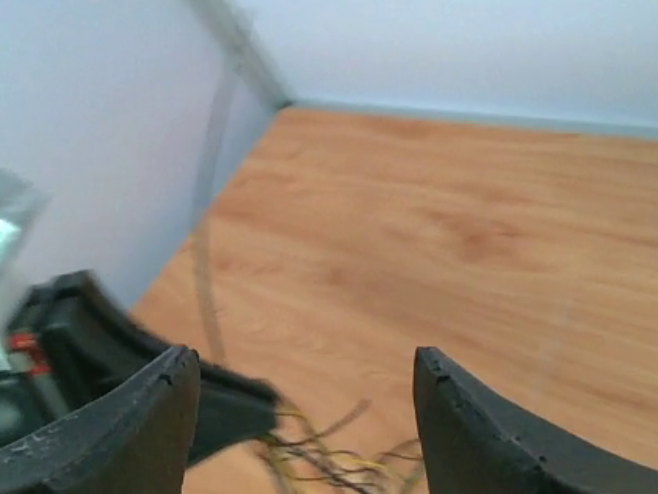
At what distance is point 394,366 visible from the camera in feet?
1.918

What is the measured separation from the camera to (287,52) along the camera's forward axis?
900 mm

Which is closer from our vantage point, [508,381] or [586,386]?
[586,386]

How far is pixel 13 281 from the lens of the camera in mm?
262

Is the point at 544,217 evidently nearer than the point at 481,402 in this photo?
No

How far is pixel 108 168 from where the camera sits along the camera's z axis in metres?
0.808

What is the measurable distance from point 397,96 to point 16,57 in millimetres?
471

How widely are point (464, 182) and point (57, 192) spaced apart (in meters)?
0.499

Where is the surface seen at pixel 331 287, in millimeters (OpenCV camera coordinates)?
(2, 46, 685)

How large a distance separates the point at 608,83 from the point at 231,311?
18.87 inches

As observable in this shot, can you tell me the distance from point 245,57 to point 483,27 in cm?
39.5

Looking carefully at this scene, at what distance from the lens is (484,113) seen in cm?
74.4

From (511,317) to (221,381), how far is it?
0.337m

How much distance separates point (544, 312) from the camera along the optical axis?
545 mm

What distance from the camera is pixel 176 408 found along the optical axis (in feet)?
0.409

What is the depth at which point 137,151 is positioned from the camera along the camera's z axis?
0.832 m

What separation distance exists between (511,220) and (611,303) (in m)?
0.138

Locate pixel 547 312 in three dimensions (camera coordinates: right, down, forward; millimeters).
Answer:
(194, 59, 543)

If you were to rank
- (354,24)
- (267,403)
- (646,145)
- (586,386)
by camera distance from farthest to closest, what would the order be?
(354,24) → (646,145) → (586,386) → (267,403)

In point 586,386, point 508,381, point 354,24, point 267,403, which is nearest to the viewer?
point 267,403

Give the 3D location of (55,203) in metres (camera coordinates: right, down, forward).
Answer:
(-0.346, -0.055, 0.762)

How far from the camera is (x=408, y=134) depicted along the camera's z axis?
2.562 ft

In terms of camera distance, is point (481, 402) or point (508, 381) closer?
point (481, 402)
